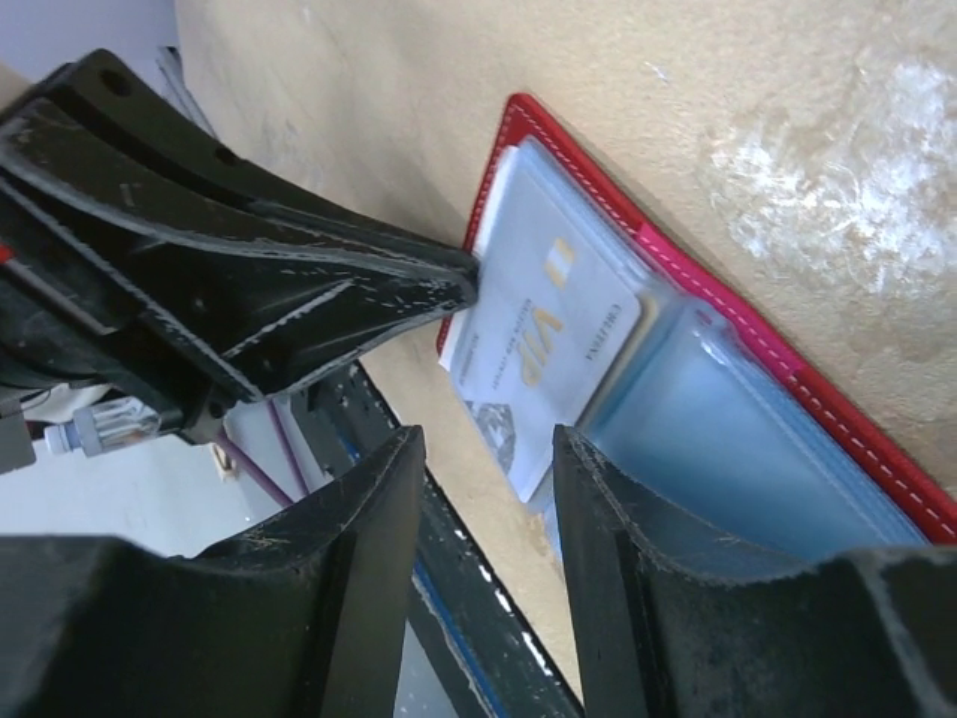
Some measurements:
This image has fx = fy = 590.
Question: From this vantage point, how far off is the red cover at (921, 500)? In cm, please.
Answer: Somewhere near 9.6 centimeters.

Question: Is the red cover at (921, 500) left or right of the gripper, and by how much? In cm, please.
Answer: Maybe 7.2 centimeters right.

